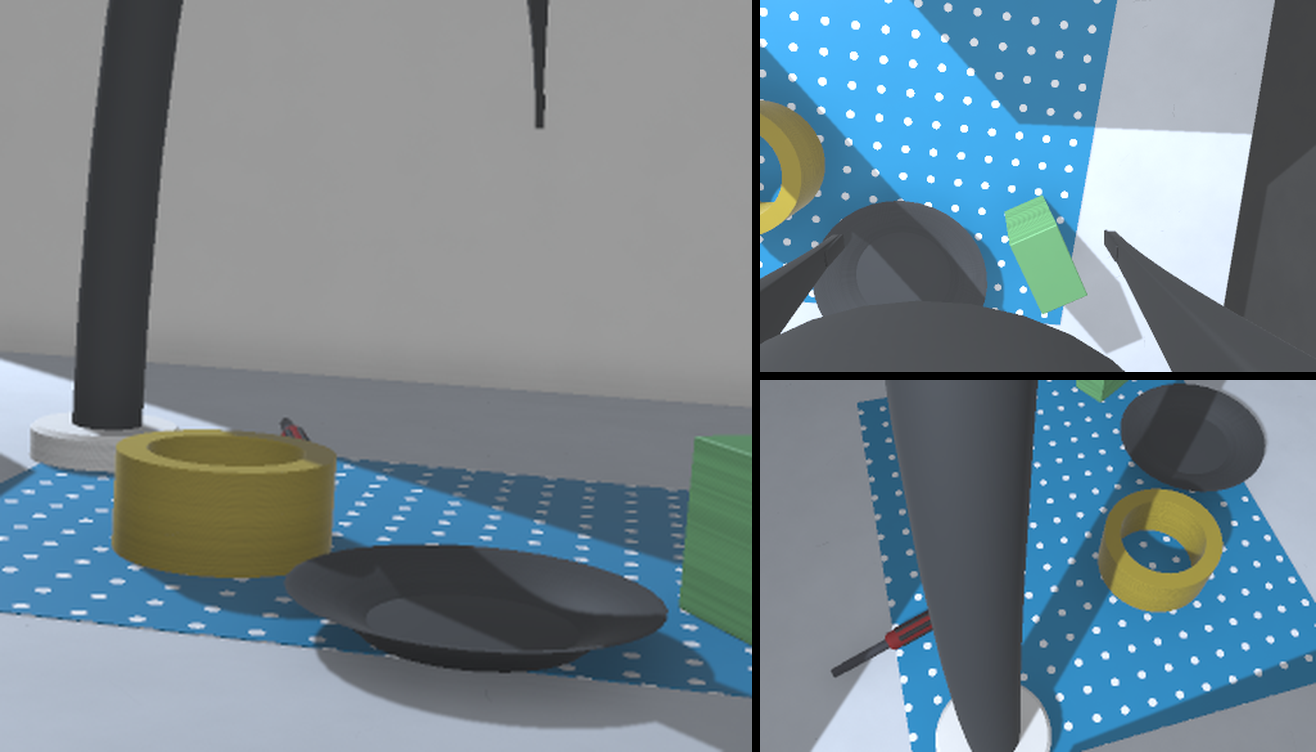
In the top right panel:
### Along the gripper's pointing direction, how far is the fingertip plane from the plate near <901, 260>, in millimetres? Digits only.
202

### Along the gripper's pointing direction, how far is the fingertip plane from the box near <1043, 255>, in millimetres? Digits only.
132

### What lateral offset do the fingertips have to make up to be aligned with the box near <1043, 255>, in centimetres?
right 4

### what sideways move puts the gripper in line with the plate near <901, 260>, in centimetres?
left 8

